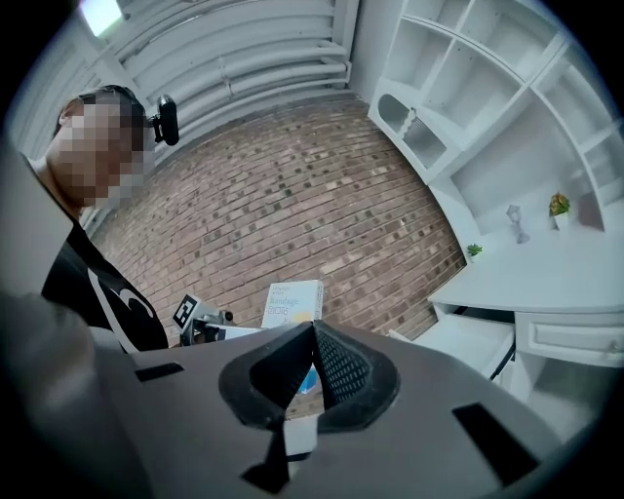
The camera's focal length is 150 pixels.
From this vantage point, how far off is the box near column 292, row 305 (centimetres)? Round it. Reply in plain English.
Measured from the camera, the box near column 292, row 305 is 19 centimetres away.
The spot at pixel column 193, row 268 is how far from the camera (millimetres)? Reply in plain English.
The spot at pixel column 193, row 268 lies at roughly 700 millimetres from the camera.
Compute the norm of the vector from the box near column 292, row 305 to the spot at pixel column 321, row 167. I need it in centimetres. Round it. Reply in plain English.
From the box near column 292, row 305 to the spot at pixel column 321, row 167 it is 86 centimetres.
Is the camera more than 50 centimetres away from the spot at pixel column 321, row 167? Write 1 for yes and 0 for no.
1
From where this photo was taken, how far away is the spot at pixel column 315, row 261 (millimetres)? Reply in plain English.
In this image, the depth of the spot at pixel column 315, row 261 is roughly 716 millimetres.
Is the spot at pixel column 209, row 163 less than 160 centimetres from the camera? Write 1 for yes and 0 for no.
1
